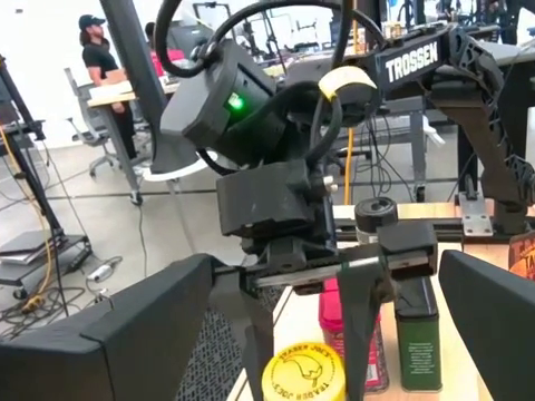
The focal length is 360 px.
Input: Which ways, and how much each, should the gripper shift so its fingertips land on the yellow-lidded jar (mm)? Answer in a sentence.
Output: Along the gripper's own axes, the yellow-lidded jar is offset from the fingertips by 7 millimetres to the left, 105 millimetres down and 63 millimetres forward.
